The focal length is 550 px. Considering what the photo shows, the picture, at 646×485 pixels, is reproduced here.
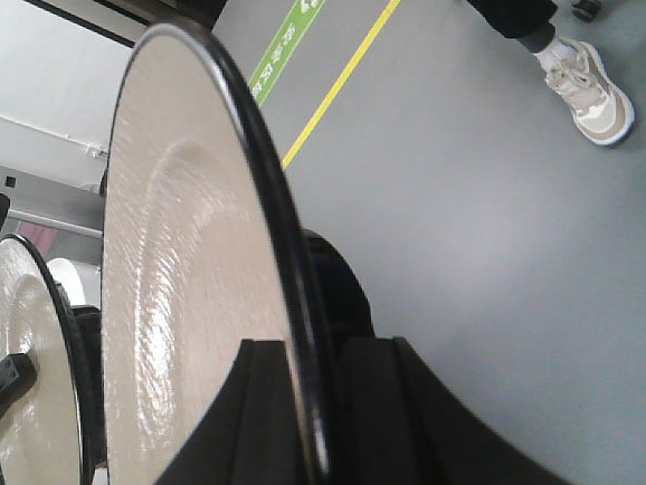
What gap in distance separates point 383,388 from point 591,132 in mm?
1259

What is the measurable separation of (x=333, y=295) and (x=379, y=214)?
1.600 metres

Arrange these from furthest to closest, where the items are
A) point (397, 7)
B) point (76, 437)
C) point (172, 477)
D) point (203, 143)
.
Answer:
point (397, 7) > point (76, 437) > point (203, 143) > point (172, 477)

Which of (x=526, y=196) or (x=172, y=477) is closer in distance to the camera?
(x=172, y=477)

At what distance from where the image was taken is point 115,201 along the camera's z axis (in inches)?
9.36

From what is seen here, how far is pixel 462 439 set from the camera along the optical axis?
0.081m

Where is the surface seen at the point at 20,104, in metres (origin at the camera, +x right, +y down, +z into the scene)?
(-1.698, -0.778, 3.092)

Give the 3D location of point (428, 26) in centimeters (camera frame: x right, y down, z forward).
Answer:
(33.6, -68.8, 174.6)

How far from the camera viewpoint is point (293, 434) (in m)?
0.084

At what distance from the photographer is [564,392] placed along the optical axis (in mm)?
1152

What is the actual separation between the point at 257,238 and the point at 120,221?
0.105 m

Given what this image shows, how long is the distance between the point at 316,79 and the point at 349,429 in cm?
223.0

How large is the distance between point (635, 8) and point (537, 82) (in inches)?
9.91

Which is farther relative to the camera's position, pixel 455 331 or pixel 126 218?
pixel 455 331

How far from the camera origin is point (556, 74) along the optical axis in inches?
46.94

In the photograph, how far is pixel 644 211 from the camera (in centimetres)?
111.4

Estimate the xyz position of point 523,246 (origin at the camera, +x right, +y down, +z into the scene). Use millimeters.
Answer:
(472, 9, 1305)

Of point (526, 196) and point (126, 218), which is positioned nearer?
point (126, 218)

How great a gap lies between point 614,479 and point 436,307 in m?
0.556

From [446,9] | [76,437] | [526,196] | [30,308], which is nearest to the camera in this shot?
[76,437]

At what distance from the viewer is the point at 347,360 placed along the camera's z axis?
0.102 metres

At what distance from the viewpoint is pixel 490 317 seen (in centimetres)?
133.3

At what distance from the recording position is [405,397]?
0.305 feet
